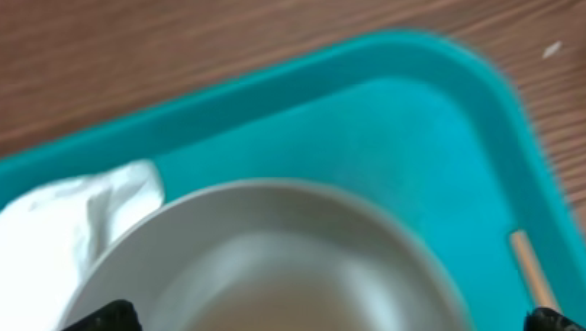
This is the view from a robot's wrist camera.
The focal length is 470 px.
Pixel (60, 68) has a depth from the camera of 21.0 cm.
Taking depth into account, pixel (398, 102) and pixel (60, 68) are 14.5 cm apart.
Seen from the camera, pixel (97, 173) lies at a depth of 19.1 cm.
